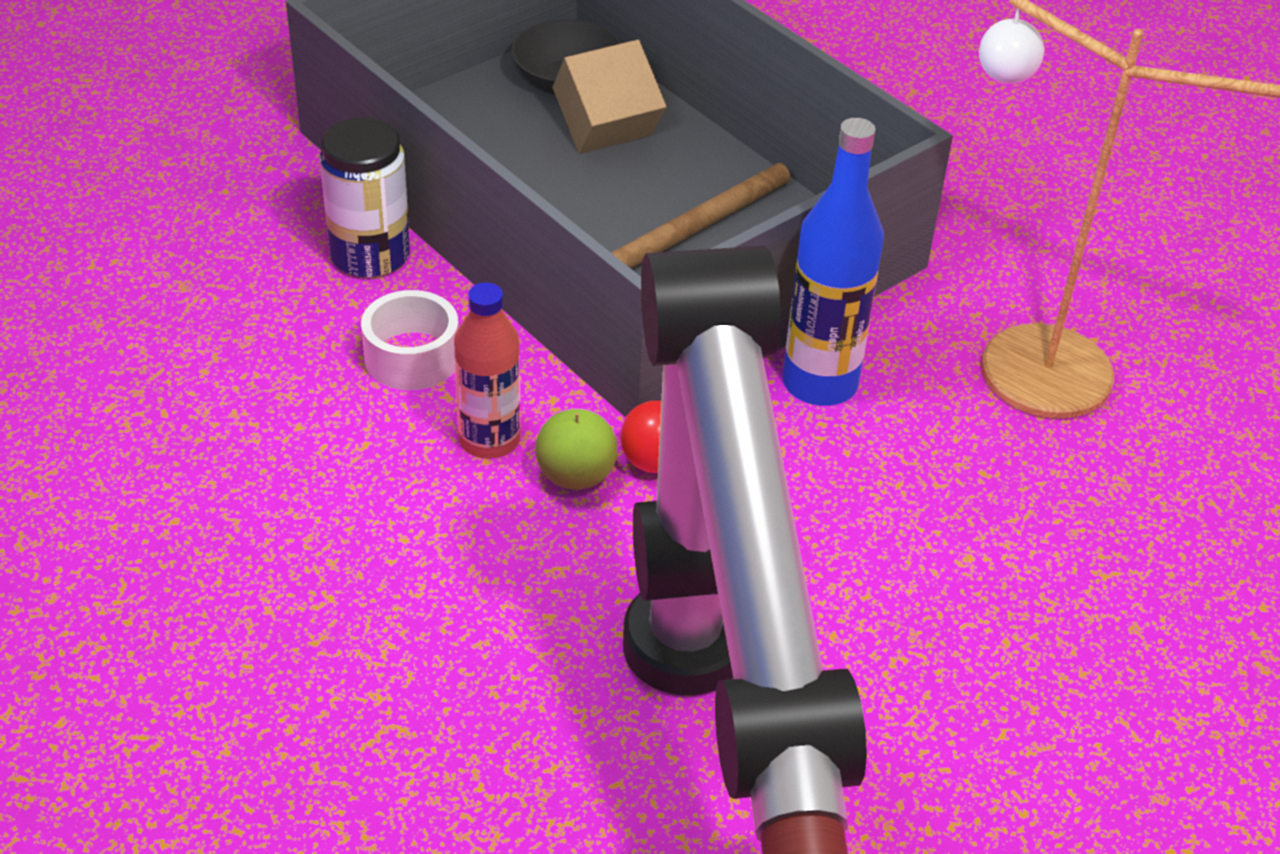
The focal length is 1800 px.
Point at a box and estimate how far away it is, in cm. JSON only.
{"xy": [608, 96], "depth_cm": 197.6}
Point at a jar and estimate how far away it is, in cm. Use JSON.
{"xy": [365, 197], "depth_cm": 178.7}
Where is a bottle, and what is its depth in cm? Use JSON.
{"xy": [835, 279], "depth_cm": 164.3}
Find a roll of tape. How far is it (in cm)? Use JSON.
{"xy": [409, 319], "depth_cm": 179.6}
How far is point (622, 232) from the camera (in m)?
1.931
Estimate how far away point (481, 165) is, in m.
1.739
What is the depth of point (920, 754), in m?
1.468
